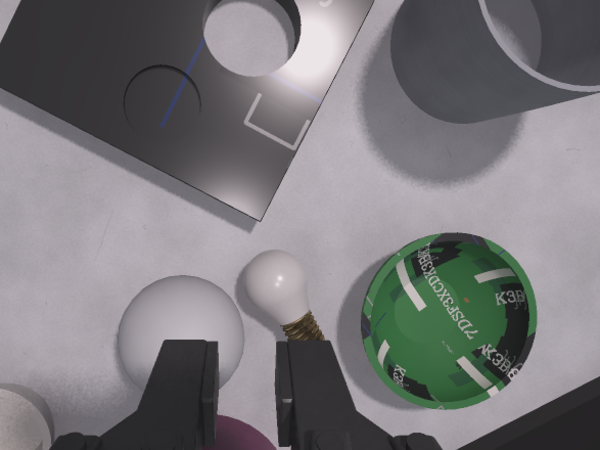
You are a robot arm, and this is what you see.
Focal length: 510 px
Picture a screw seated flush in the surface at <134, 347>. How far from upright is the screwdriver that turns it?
40°
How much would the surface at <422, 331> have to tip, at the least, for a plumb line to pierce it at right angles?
0°
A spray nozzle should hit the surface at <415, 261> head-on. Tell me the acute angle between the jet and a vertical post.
44°
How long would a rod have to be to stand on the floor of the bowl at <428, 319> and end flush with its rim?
1 in
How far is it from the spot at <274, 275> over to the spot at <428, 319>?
4 in
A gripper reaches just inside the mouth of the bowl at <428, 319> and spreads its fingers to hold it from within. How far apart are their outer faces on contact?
3 in
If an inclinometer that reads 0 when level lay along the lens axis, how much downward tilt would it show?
80°
